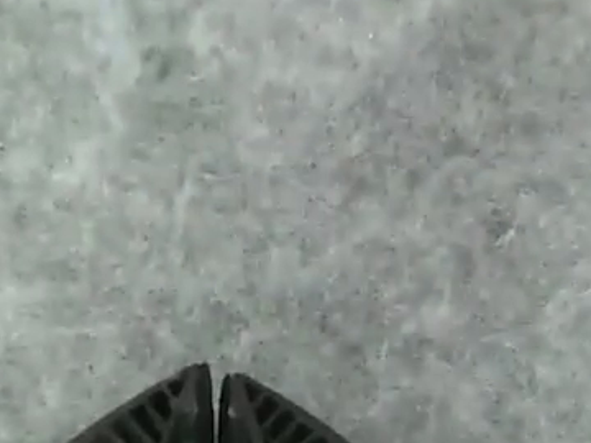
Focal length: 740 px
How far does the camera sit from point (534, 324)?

about 14.6 cm

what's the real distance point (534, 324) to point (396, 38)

about 6.1 cm

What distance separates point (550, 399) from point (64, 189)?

about 10.0 cm

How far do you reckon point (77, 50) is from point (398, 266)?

about 7.2 cm

